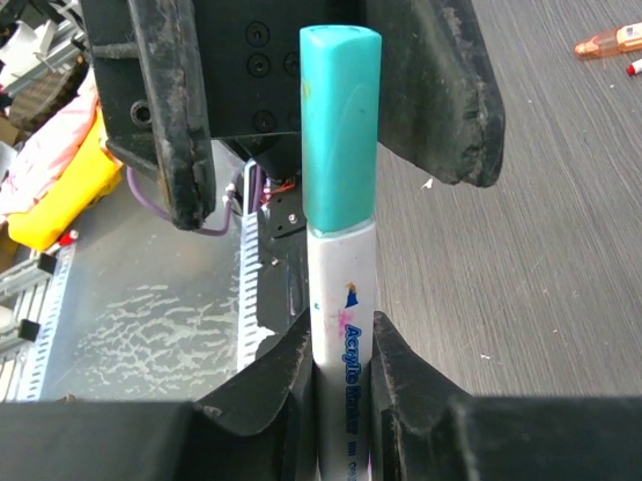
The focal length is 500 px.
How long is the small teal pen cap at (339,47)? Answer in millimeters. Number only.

33

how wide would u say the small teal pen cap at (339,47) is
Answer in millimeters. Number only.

12

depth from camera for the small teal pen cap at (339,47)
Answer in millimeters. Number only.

69

